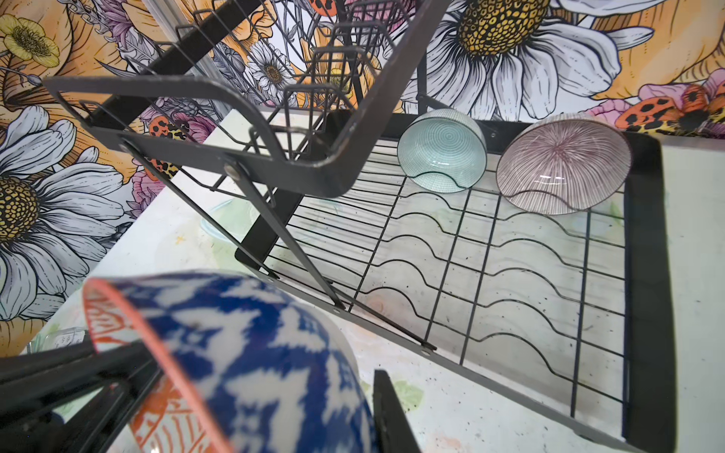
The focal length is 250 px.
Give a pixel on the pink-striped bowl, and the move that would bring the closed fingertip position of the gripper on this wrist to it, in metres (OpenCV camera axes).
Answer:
(565, 165), offset (0.253, -0.135, 0.209)

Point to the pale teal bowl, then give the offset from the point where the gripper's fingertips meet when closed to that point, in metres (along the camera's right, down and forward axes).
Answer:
(440, 151), offset (0.120, -0.164, 0.256)

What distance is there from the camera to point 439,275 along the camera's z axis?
0.976 ft

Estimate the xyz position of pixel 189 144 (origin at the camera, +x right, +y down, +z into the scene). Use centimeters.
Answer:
(-7.8, -4.2, 11.9)

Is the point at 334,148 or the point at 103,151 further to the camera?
the point at 103,151

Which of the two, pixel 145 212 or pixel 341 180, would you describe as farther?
pixel 145 212

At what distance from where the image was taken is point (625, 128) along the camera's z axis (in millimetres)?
369

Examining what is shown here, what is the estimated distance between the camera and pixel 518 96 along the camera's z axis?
0.393 meters

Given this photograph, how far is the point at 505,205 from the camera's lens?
1.034 ft

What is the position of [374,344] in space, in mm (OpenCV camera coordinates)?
(22, 114, 296)

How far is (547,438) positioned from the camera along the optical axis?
0.735ft

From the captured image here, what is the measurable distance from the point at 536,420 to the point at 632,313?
0.125 metres

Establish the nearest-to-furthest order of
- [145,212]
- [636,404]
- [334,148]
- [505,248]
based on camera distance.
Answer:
1. [334,148]
2. [636,404]
3. [505,248]
4. [145,212]

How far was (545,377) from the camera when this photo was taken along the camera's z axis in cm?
23.9

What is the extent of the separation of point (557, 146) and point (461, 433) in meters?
0.312

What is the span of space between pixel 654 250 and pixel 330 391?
31.3cm

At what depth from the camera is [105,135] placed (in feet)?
0.518

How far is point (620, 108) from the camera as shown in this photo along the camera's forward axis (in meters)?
0.352

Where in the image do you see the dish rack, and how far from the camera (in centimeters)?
(646, 274), 22.3 centimeters
